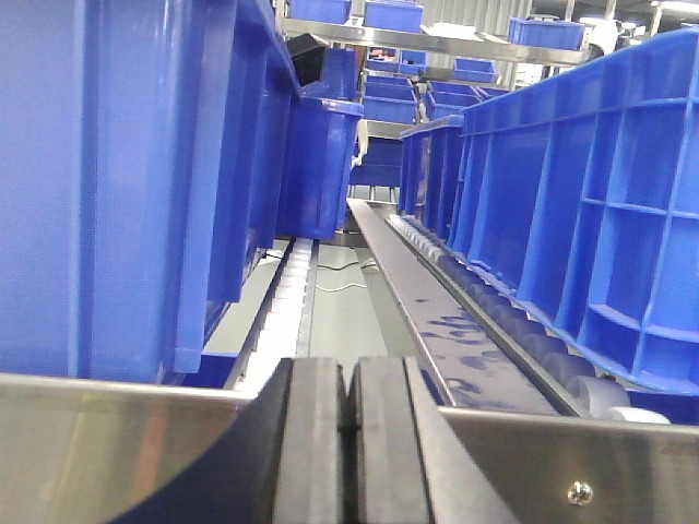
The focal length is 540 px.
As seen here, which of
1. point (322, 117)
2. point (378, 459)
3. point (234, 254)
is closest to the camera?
point (378, 459)

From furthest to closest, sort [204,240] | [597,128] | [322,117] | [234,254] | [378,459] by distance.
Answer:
[322,117], [234,254], [597,128], [204,240], [378,459]

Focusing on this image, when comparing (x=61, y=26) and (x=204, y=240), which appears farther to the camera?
(x=204, y=240)

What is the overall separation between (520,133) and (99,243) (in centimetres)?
33.1

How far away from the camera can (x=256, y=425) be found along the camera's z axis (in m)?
0.08

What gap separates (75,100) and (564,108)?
0.919 ft

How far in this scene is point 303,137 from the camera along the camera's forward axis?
2.230ft

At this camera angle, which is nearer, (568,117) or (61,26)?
(61,26)

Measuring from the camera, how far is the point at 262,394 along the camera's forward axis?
9.4cm

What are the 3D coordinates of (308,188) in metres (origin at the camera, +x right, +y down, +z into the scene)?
(-0.035, -0.065, 0.707)

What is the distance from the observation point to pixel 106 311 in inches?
8.13

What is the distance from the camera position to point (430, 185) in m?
0.67

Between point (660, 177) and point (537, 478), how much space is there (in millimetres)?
138

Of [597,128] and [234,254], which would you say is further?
[234,254]

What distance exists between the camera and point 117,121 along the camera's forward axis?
0.639ft

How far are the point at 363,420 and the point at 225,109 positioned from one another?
205mm

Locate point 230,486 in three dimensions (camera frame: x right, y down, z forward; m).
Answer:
(-0.013, 0.031, 0.068)

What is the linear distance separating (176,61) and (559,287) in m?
0.24

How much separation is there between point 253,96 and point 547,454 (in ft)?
0.84

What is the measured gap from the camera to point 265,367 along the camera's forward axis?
30.0 centimetres

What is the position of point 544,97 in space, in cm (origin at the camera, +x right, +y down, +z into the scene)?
(14.5, -9.7, 37.7)

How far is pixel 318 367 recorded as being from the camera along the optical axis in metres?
0.10

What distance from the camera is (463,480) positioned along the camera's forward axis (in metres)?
0.07
